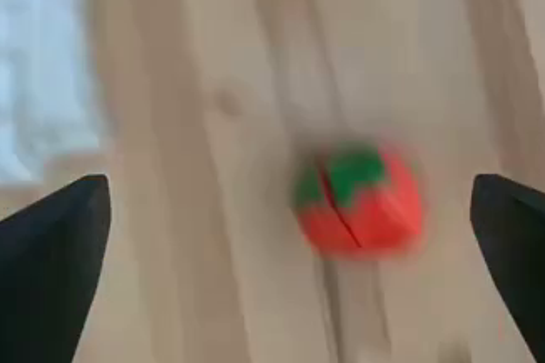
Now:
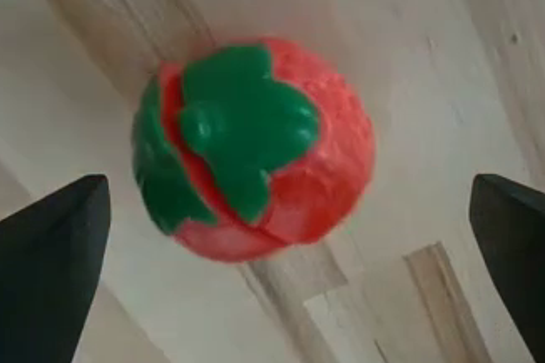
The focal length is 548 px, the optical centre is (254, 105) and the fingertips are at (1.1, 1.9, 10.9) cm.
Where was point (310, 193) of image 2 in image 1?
[379, 217]
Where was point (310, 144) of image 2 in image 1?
[384, 190]
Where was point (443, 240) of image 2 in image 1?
[468, 343]
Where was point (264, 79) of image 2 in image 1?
[370, 153]
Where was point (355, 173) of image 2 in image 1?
[405, 215]
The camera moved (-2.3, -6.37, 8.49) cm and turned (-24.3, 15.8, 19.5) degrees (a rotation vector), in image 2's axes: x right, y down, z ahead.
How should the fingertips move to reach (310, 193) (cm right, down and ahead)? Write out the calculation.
Match in image 1: (379, 217)
Lens distortion: small
With the camera's turn undone = (379, 217) rotated by (24.3, -15.8, -19.5) degrees = (217, -38)
Shift in y = -38 - 193 = -231 px
Pixels from centre = -38 - 105 = -143 px
Depth = (focal length × move down - pixels from centre × move ahead) / shift = (548 × (-6.37) - (-143) × 8.49) / (-231) = (-3490.76 - (-1214.07)) / (-231) = -2276.69 / (-231) = 9.9 cm
Right of the camera = (x - centre x) × depth / focal length = (310 - 254) × 9.9 / 548 = 1.0 cm
Down from the camera = (y - centre y) × depth / focal length = (193 - 105) × 9.9 / 548 = 1.6 cm
From the fingertips = (right, down, depth) - fingertips = (1.0, 1.6, 9.9) - (1.1, 1.9, 10.9) = (-0.1, -0.3, -1.0) cm
Would closing now pinch that exact spot? yes
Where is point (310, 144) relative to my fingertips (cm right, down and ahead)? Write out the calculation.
Match in image 1: (384, 190)
Lens distortion: small
With the camera's turn undone = (384, 190) rotated by (24.3, -15.8, -19.5) degrees = (214, -66)
Shift in y = -66 - 144 = -210 px
Pixels from centre = -66 - 105 = -171 px
Depth = (focal length × move down - pixels from centre × move ahead) / shift = (548 × (-6.37) - (-171) × 8.49) / (-210) = (-3490.76 - (-1451.79)) / (-210) = -2038.97 / (-210) = 9.7 cm
Right of the camera = (x - centre x) × depth / focal length = (310 - 254) × 9.7 / 548 = 1.0 cm
Down from the camera = (y - centre y) × depth / focal length = (144 - 105) × 9.7 / 548 = 0.7 cm
From the fingertips = (right, down, depth) - fingertips = (1.0, 0.7, 9.7) - (1.1, 1.9, 10.9) = (-0.1, -1.2, -1.2) cm
Would closing now pinch that exact spot? maybe
